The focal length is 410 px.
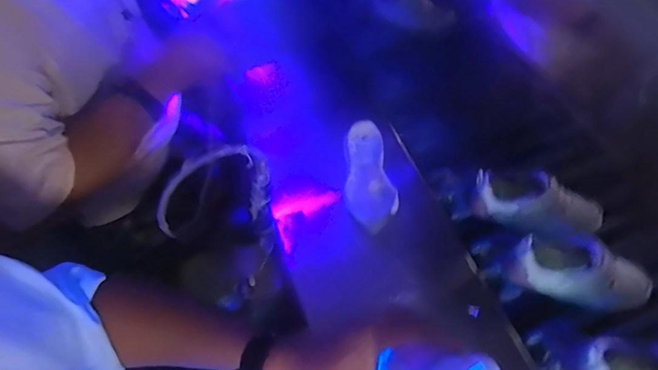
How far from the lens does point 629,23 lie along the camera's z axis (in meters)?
0.699

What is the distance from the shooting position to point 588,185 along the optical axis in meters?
0.705

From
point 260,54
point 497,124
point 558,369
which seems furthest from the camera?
point 497,124

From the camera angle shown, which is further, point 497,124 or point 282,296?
point 497,124

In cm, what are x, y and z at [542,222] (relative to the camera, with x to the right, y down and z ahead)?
(31.7, 5.6, 60.8)

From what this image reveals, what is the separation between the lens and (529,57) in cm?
79.7

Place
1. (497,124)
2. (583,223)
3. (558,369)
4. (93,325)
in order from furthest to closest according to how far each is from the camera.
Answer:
(497,124)
(583,223)
(558,369)
(93,325)

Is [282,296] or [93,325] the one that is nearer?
[93,325]

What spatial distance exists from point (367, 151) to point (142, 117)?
0.336 meters

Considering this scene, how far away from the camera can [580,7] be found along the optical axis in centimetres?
72.4

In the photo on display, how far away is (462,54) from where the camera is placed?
841mm

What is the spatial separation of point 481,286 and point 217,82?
50.9 centimetres

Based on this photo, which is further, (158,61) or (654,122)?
(654,122)

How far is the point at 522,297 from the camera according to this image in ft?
1.910

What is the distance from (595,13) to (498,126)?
0.244 m

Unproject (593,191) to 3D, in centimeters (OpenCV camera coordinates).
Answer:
(45.5, 1.2, 70.2)

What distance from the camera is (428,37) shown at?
855 mm

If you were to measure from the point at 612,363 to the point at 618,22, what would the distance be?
0.568 m

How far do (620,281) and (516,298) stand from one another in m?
0.130

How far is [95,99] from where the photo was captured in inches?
21.99

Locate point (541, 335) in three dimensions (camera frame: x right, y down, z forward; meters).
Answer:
(0.285, 0.202, 0.548)

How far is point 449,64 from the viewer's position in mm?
840

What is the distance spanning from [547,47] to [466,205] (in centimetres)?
38.0
